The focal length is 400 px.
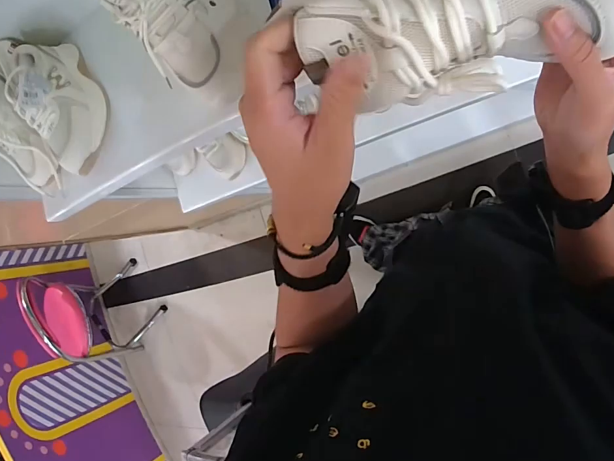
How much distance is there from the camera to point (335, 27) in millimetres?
187

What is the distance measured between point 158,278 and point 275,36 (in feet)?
6.061

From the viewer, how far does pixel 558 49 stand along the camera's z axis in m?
0.163

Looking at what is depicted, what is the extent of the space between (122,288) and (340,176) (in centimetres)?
199.0

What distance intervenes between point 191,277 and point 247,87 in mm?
1798

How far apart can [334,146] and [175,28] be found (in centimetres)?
23.5

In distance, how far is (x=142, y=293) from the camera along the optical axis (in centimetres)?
190.6

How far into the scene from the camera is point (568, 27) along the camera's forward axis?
6.03 inches

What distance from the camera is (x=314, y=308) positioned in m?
0.373

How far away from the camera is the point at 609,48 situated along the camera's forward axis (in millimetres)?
154

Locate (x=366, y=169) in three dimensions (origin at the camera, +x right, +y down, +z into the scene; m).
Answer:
(0.206, -0.211, 1.366)

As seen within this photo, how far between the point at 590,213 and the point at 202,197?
0.813 m

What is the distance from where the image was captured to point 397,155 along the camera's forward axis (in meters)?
1.313

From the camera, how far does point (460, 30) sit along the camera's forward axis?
0.582 ft

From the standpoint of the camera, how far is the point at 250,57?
20.1cm

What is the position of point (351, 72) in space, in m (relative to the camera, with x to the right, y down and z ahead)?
(0.023, -0.083, 0.199)

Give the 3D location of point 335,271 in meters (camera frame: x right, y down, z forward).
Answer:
(0.024, 0.035, 0.346)
